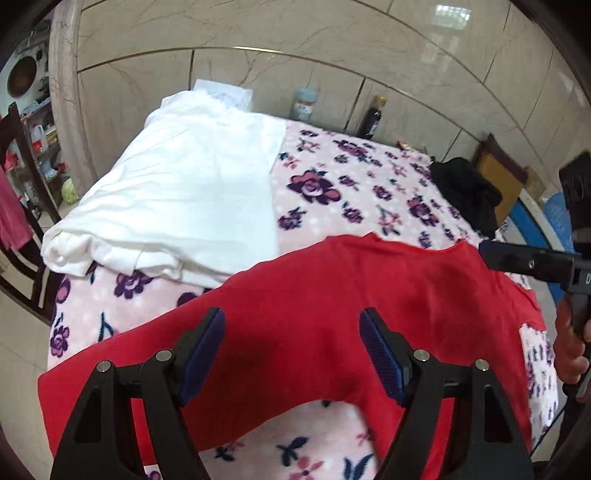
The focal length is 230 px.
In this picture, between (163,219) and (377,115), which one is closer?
(163,219)

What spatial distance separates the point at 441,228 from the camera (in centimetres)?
33.2

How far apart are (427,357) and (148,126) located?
1.382ft

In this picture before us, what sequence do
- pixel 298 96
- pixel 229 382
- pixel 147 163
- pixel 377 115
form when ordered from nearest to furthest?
pixel 229 382
pixel 147 163
pixel 298 96
pixel 377 115

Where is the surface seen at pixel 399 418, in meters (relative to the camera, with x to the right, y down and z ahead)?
(0.088, 0.137, 0.130)

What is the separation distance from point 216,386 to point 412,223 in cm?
32.7

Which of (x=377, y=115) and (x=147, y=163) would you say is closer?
(x=147, y=163)

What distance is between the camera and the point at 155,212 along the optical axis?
168 millimetres

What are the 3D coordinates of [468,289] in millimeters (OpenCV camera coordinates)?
(252, 57, 246)

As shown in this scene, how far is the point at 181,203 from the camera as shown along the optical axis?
7.48 inches

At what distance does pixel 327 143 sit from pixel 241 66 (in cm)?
26.6

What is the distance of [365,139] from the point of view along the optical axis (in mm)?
527

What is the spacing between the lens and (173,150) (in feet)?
0.83

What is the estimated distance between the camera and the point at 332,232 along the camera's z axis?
0.26 meters

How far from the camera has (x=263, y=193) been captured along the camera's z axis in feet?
0.83

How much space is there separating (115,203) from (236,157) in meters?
0.17

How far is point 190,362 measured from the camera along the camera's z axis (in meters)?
0.07
